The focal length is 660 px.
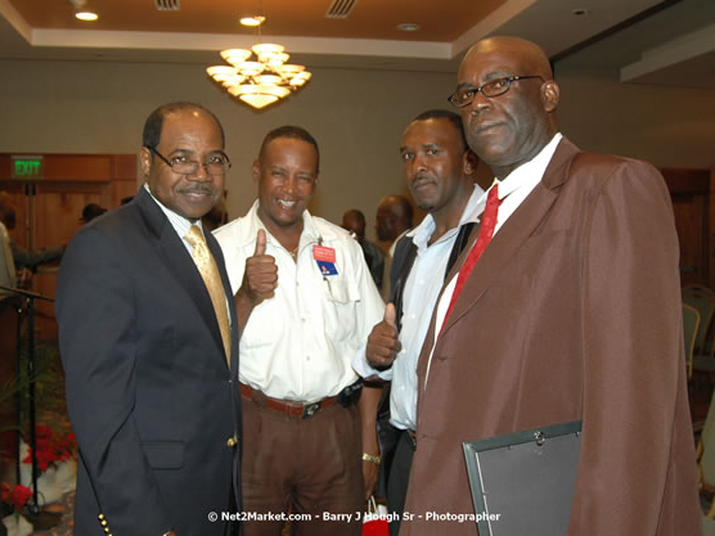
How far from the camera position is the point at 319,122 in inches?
376

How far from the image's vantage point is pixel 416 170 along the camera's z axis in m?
2.39

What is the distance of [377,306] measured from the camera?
2639 mm

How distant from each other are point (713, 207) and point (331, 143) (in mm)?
6401

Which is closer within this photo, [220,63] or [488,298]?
[488,298]

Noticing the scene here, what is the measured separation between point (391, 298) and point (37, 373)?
277 centimetres

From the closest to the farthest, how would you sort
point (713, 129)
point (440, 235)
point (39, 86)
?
point (440, 235) → point (39, 86) → point (713, 129)

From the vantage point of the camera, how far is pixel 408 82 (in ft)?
31.9

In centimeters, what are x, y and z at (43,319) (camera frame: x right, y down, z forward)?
(-437, 72, 913)

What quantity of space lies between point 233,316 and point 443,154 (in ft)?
3.17

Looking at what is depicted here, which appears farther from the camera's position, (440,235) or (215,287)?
(440,235)

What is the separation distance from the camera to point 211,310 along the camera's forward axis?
1.79 metres

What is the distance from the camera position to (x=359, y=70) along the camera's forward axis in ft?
31.6

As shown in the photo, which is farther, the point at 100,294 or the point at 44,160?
the point at 44,160

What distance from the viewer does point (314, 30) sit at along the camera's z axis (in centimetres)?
823

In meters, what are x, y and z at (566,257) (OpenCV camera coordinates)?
(0.40, -0.02, 1.24)

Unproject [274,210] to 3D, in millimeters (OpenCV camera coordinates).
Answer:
(-319, -223, 2523)

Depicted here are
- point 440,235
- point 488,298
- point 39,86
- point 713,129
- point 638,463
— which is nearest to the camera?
point 638,463

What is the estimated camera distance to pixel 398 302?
239cm

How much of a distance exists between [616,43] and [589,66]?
1134 millimetres

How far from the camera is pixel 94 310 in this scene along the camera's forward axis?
152 cm

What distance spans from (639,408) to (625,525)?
0.19 metres

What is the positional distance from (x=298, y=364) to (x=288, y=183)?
691 millimetres
